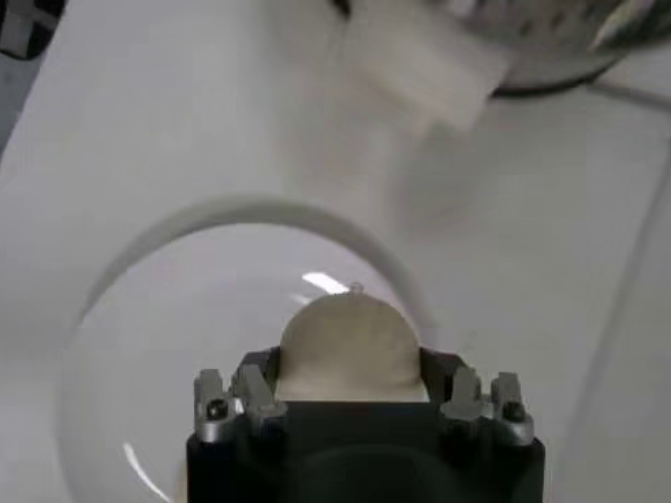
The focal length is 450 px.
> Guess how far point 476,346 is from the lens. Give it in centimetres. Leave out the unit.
45.6
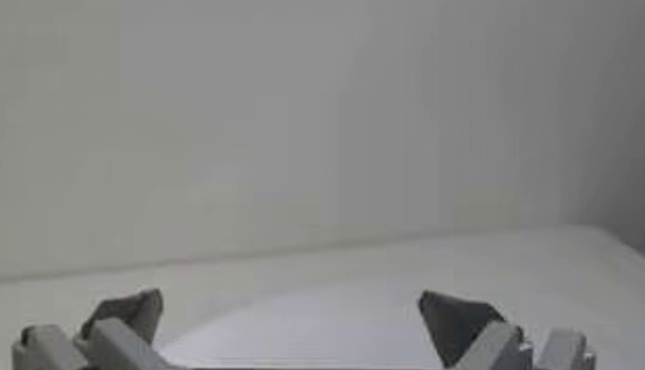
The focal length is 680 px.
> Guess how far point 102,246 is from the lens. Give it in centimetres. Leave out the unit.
72.2
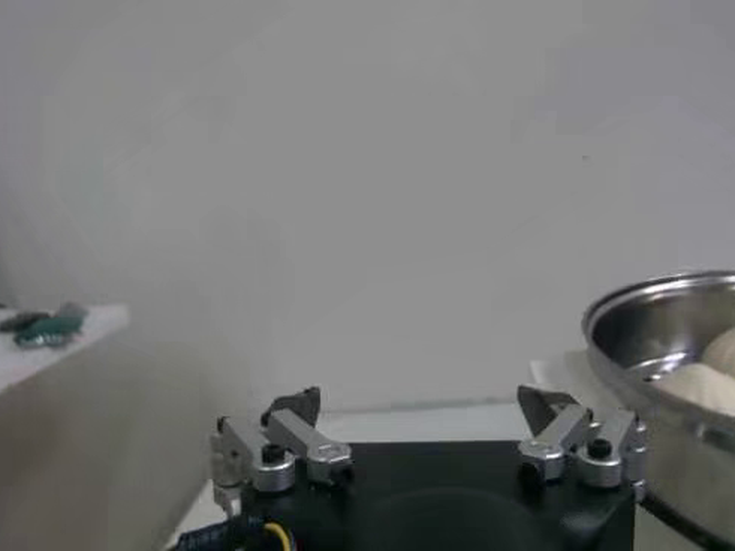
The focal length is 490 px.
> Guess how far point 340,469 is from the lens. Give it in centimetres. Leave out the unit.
15.7
